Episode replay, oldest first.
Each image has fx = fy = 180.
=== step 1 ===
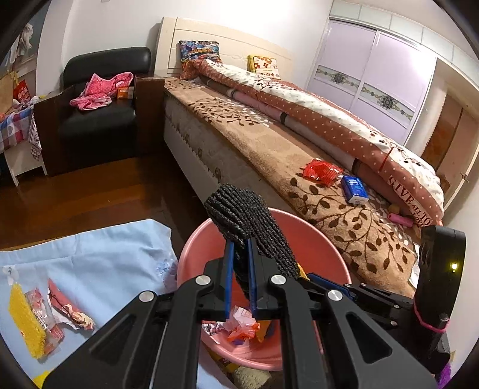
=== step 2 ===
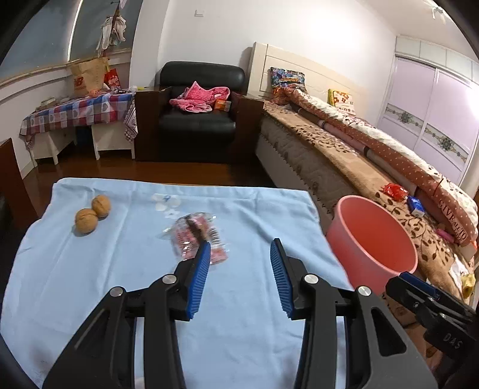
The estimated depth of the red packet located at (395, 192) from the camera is 44 centimeters.
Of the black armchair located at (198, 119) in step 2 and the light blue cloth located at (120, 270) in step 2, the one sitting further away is the black armchair.
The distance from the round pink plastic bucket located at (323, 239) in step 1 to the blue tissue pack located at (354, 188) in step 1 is 20 centimeters.
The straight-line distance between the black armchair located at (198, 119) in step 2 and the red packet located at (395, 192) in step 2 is 118 centimeters.
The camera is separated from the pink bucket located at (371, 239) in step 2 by 36 centimeters.
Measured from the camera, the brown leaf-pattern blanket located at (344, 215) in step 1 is 34 centimeters away.
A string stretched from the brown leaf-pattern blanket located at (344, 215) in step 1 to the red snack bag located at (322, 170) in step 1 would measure 12 centimeters.
